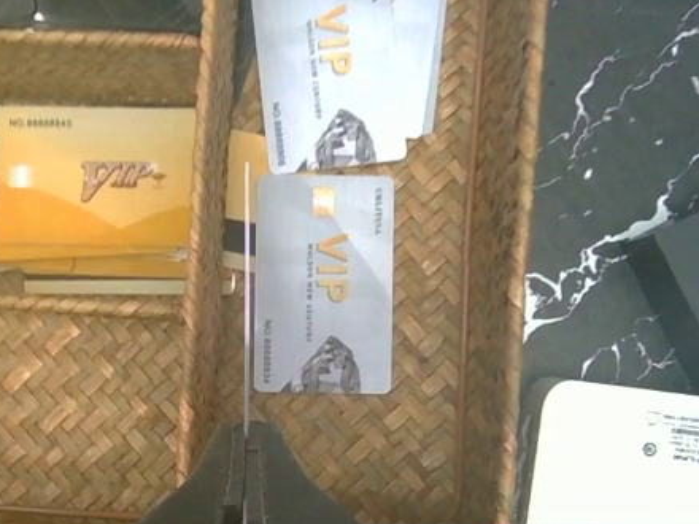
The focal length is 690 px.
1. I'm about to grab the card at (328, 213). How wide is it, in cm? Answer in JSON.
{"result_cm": 5.3}
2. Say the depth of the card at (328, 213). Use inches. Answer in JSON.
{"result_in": 10.6}
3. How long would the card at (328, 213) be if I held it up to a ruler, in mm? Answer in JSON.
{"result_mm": 84}
